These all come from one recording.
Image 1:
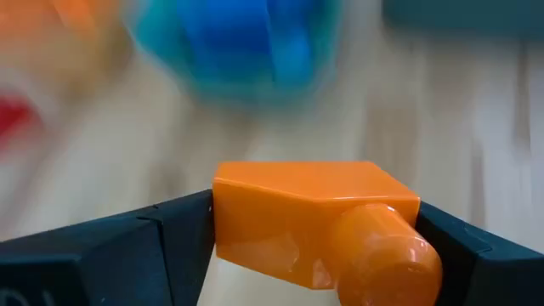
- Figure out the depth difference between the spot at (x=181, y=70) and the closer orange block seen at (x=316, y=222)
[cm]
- roughly 13.6 centimeters
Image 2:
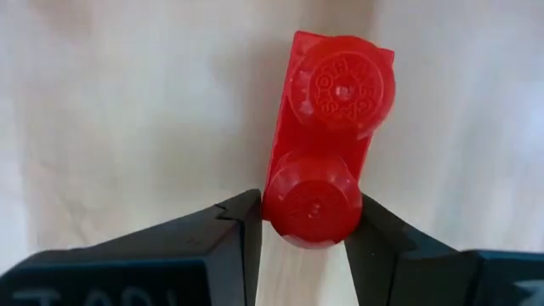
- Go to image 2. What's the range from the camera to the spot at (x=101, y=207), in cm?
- roughly 11.3 centimeters
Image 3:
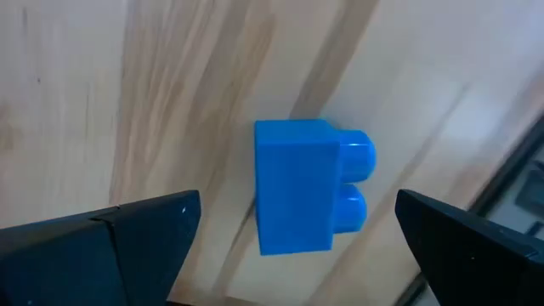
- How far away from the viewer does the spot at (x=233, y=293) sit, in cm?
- roughly 19.9 centimeters
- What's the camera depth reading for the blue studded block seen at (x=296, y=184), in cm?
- roughly 12.8 centimeters
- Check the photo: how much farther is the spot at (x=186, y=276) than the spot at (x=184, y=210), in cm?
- roughly 9.6 centimeters
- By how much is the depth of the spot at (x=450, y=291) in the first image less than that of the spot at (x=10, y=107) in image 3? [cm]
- 6.2 centimeters
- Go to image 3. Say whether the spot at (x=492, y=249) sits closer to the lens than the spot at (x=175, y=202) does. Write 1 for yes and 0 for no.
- 1
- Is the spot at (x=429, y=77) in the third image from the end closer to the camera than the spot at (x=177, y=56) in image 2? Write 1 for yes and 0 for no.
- 0
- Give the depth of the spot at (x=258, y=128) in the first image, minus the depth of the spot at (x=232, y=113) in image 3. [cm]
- 9.4 centimeters
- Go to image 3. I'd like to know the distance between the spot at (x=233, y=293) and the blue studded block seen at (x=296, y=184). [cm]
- roughly 11.9 centimeters
